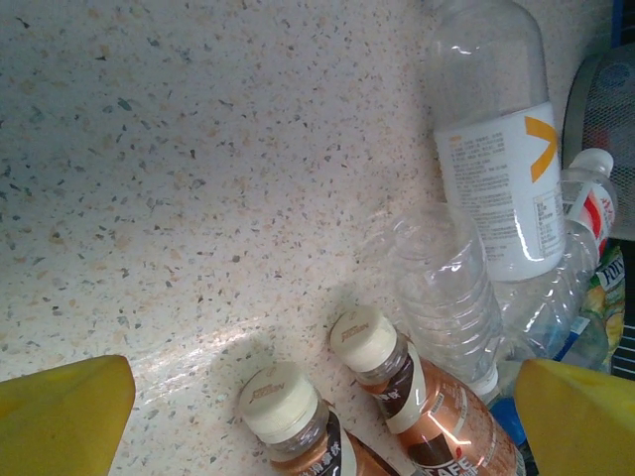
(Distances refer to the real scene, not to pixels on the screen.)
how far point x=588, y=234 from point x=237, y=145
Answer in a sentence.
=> The vector from point x=588, y=234 to point x=237, y=145 has a length of 27.9 cm.
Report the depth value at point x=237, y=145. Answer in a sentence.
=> The distance between the lens and point x=237, y=145 is 16.7 cm.
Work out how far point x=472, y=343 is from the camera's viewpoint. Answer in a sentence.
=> The camera's distance to point x=472, y=343 comes out to 21.8 cm.
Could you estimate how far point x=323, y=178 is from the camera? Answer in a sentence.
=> The z-distance from the camera to point x=323, y=178 is 19.9 cm.
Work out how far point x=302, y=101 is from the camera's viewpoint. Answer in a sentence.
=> The depth of point x=302, y=101 is 18.6 cm.
